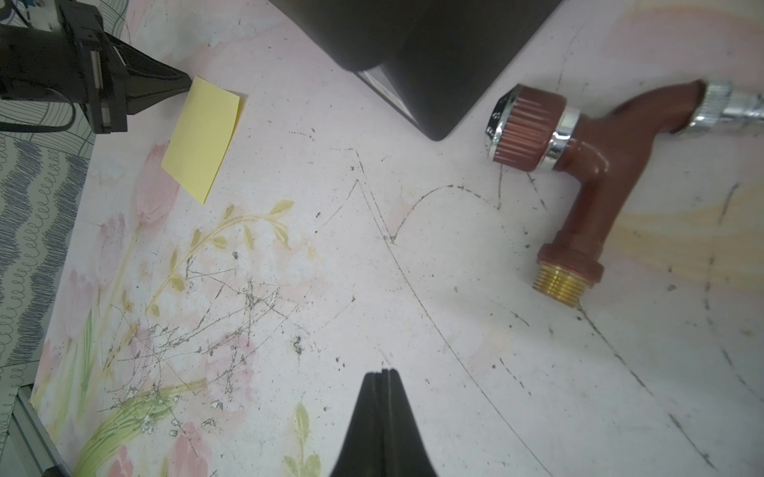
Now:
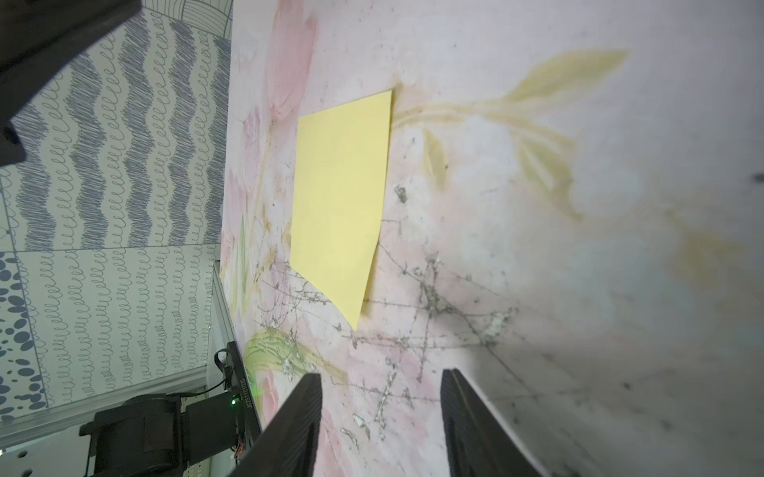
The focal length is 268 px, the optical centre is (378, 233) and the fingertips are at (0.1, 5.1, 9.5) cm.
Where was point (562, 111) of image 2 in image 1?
[284, 217]
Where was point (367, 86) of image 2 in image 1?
[216, 206]
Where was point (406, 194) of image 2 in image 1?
[237, 254]
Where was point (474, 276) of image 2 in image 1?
[265, 281]
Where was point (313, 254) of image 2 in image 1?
[179, 309]
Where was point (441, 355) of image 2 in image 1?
[256, 324]
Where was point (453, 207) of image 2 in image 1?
[257, 255]
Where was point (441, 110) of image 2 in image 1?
[250, 217]
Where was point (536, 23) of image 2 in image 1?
[275, 190]
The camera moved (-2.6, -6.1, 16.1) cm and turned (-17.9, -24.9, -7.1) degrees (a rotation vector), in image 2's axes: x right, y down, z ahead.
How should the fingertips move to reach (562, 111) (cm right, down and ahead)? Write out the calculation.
Match in image 1: (284, 217)
Lens distortion: small
With the camera's turn undone = (284, 217) rotated by (17.9, 24.9, 7.1) degrees = (411, 126)
Parallax in x = 411 - 562 = -151 px
Pixels from centre = 411 - 378 = 33 px
Depth = (focal length × move right - pixels from centre × move ahead) / parallax = (268 × (-2.6) - 33 × 16.1) / (-151) = (-696.8 - 531.3) / (-151) = -1228.1 / (-151) = 8.1 cm
Right of the camera ≈ 5.6 cm
Down from the camera ≈ -3.5 cm
Offset = (right, down, depth) - fingertips = (5.6, -3.5, 8.1) - (0.1, 5.1, 9.5) = (5.5, -8.6, -1.4) cm
Between the fingers? no
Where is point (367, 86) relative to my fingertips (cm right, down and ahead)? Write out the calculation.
Match in image 1: (216, 206)
Lens distortion: small, but non-square pixels can throw off triangulation
Estimated depth ≈ 14.9 cm
Right of the camera ≈ -0.6 cm
Down from the camera ≈ -7.6 cm
Offset = (right, down, depth) - fingertips = (-0.6, -7.6, 14.9) - (0.1, 5.1, 9.5) = (-0.7, -12.7, 5.4) cm
Between the fingers? no
